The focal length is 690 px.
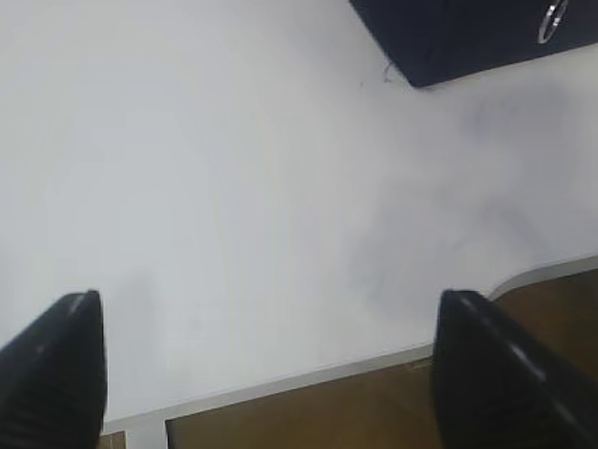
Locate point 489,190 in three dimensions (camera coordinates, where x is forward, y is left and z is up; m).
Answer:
(0.394, -0.107, 0.019)

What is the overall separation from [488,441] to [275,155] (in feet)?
1.06

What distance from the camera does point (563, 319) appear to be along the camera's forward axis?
3.800 feet

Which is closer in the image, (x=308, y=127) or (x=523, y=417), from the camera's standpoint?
(x=523, y=417)

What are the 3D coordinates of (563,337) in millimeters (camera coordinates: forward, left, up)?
(1143, -416, -175)

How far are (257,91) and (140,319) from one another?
0.17m

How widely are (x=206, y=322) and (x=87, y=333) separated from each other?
254 millimetres

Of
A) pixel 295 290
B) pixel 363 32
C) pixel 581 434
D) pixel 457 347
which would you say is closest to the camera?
pixel 581 434

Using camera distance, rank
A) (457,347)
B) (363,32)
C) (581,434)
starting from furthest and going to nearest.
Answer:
1. (363,32)
2. (457,347)
3. (581,434)

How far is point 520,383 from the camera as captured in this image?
0.295 feet

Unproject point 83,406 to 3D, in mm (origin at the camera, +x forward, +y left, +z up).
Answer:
(109, 34, -28)

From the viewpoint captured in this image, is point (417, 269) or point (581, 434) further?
point (417, 269)

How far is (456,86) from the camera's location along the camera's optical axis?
1.423 feet

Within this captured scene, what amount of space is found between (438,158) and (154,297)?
0.18m

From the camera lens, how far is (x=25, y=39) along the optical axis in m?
0.48

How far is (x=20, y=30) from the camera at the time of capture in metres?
0.48

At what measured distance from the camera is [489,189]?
1.292 ft

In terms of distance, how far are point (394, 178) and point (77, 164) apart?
0.635 ft

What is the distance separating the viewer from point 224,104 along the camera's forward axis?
1.433 feet

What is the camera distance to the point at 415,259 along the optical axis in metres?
0.37

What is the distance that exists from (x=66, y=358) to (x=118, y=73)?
388 mm

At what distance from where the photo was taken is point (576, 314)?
1.16m
